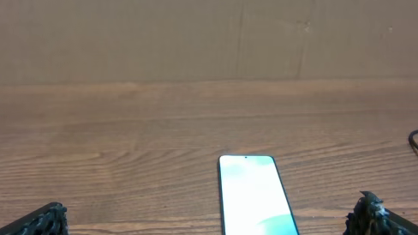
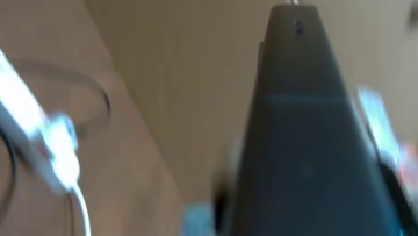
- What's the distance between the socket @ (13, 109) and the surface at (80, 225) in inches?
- 7.9 in
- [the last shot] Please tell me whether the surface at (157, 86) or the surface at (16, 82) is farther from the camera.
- the surface at (157, 86)
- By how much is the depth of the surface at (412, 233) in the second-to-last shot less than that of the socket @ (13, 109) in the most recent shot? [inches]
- 17.9 in
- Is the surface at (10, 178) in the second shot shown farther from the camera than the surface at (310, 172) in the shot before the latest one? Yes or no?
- yes
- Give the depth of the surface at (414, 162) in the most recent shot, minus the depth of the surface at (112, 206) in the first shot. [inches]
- 25.7 in
